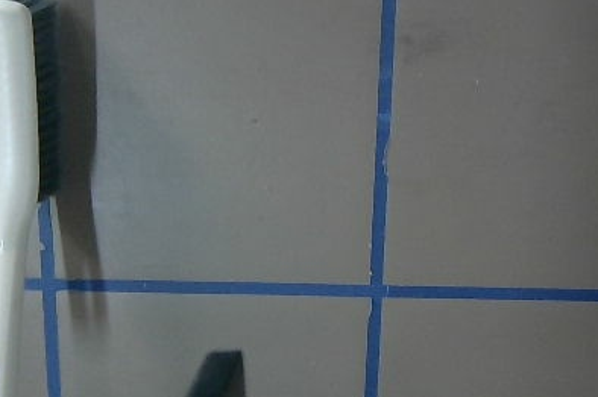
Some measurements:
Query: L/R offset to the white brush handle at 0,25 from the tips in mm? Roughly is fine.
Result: 247 mm to the left
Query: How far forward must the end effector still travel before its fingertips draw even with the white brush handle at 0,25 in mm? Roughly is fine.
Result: 283 mm
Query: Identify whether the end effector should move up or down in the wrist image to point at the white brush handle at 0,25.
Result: up
